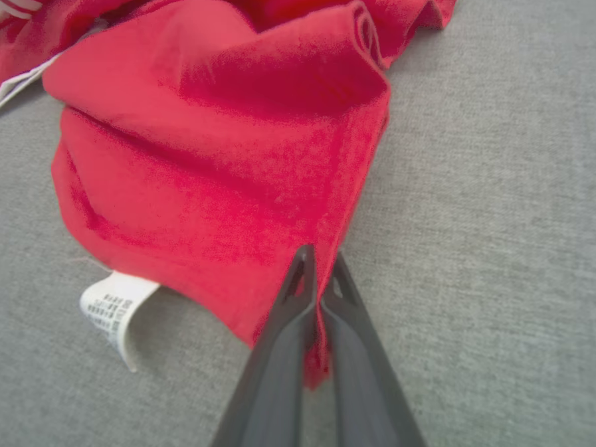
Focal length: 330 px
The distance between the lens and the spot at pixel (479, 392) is 0.08 metres.
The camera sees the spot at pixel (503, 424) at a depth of 0.08 metres.
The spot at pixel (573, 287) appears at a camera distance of 0.09 metres.
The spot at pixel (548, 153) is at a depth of 0.12 metres.
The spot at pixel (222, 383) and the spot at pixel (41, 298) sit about 0.09 metres from each other.
